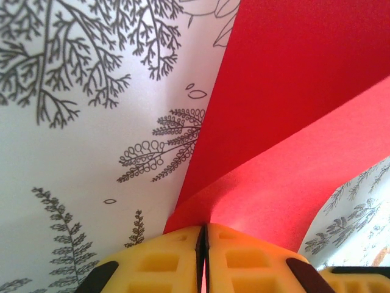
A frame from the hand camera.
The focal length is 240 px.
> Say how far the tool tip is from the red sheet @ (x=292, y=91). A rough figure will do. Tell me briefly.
6cm from the fingertips.
